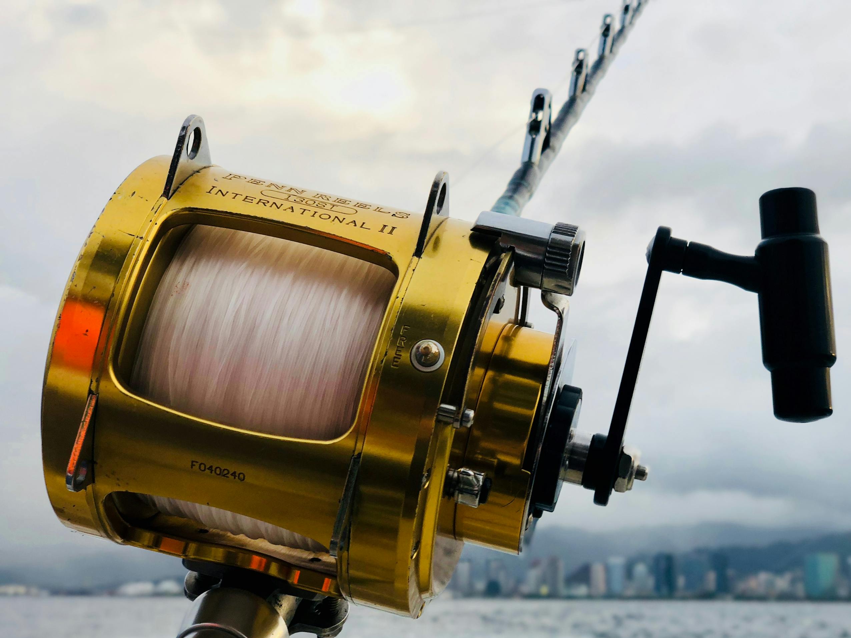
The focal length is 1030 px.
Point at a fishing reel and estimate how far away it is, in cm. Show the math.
Location: (420, 380)
Opposite edges: (42, 422), (828, 332)
Size in the image = sqrt((828 - 42)^2 + (422 - 332)^2) = 791 px
Real size: about 29.0 cm
Depth = focal length * real size / size in the image = 1030 * 29.0 / 791 = 37.8 cm
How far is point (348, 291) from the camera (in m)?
0.405
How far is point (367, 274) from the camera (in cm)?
41.3
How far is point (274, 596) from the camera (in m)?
0.398
